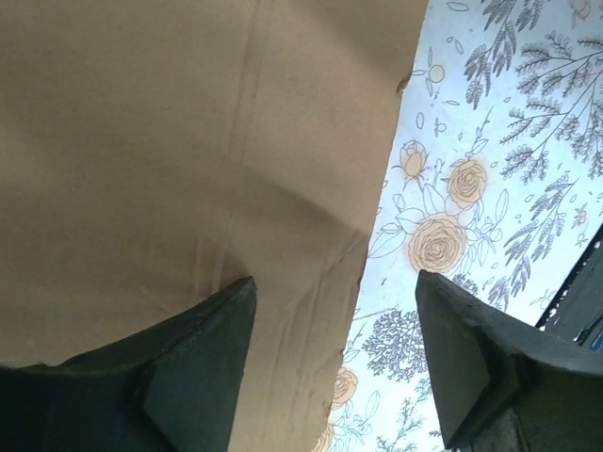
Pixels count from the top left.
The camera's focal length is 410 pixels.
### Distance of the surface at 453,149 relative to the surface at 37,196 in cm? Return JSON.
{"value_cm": 19.3}

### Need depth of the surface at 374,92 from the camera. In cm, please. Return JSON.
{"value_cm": 15.1}

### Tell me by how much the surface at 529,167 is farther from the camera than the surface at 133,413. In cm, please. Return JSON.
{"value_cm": 17.0}

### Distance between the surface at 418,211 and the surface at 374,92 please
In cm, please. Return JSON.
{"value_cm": 9.6}

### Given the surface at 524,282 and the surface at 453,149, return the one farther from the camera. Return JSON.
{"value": "surface at 524,282"}

